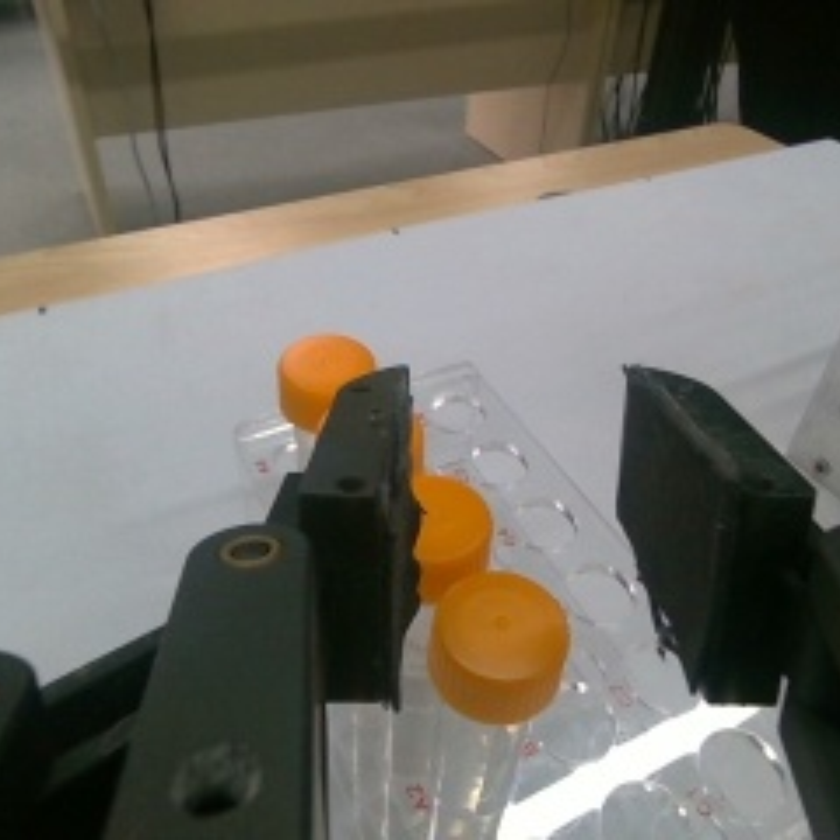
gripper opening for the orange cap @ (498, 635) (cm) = 1.7
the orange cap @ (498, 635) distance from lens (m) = 0.098
